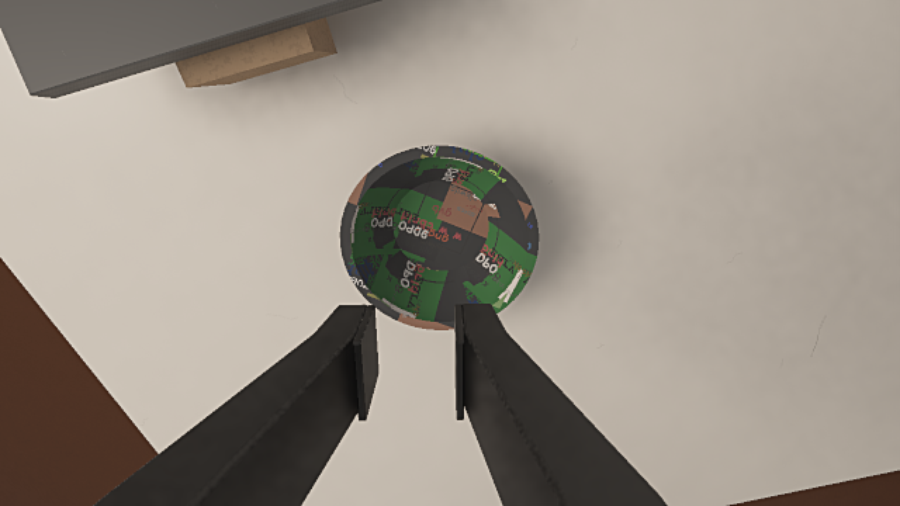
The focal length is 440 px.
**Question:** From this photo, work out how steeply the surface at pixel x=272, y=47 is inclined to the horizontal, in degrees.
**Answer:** 0 degrees

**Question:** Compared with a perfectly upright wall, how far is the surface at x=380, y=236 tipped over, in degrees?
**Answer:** 37 degrees

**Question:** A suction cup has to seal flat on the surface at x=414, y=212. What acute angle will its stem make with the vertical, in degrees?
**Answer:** 0 degrees

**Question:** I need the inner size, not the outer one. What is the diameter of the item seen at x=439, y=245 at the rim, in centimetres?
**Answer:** 8.2 cm

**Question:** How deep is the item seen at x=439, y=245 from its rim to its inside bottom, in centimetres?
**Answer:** 2.5 cm

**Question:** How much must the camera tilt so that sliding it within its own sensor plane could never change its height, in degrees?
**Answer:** 23 degrees

